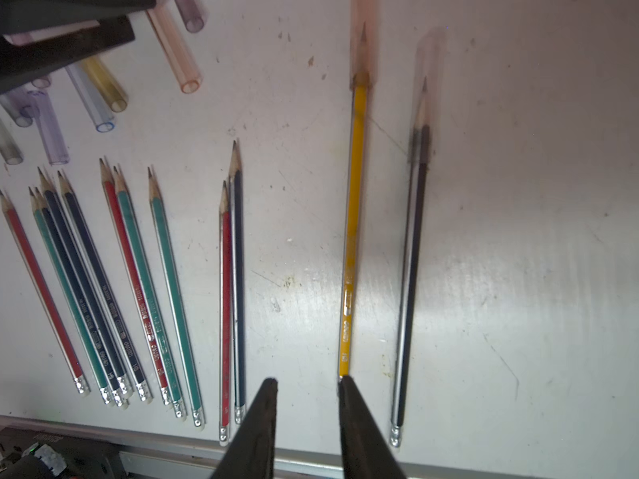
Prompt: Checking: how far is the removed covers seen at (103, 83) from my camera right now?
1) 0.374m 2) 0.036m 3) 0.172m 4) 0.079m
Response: 3

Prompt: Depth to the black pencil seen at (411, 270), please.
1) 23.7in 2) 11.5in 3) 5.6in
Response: 3

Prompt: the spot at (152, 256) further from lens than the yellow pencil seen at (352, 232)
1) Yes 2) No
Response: 1

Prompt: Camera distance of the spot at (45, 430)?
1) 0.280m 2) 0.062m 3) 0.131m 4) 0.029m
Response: 1

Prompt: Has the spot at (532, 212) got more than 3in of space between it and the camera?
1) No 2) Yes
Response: 2

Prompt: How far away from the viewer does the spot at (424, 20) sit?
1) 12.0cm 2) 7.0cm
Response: 1

